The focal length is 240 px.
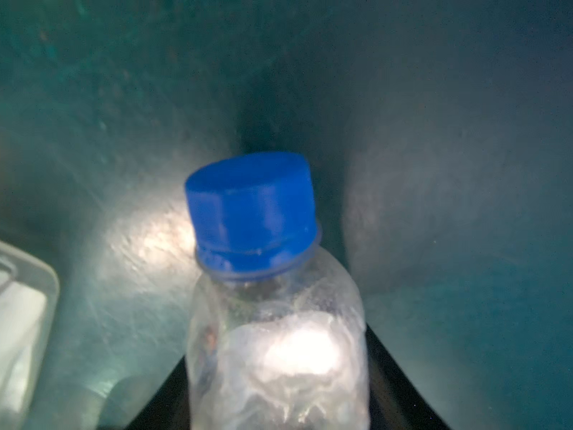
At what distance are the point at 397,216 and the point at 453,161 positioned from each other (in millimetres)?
25

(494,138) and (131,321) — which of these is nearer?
(494,138)

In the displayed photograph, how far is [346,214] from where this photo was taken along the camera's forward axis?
3.60 inches

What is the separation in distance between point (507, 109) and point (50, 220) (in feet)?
0.527

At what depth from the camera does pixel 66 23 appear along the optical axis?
0.195 ft

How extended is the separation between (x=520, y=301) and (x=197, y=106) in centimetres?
15.8

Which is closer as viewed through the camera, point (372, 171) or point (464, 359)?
point (372, 171)

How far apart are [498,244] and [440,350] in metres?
0.061

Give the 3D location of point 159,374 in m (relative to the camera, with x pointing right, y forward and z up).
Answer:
(-0.065, 0.126, -0.076)

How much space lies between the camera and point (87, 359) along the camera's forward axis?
118 mm

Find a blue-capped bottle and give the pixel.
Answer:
[277,335]

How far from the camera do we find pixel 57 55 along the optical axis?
0.063m

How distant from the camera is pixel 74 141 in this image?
73 mm

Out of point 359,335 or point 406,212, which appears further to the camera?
point 406,212

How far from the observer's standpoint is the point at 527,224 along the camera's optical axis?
3.87 inches

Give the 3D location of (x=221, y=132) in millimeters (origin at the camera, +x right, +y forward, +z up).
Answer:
(-21, 75, 25)

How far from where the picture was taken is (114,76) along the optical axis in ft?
0.216

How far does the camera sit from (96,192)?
81 mm
